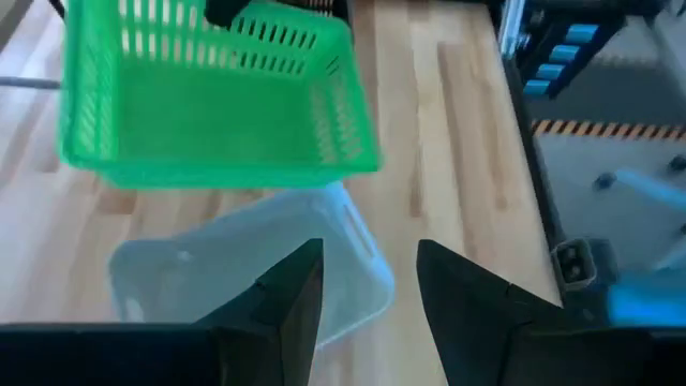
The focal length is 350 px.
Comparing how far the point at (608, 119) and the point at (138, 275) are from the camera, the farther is the point at (608, 119).
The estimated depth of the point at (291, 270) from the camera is 8.1 cm.
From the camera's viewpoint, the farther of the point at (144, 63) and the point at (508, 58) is the point at (508, 58).
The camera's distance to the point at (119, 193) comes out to 37.7 cm.
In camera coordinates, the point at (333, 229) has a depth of 38.1 cm.
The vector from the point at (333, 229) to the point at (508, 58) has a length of 39.2 cm.
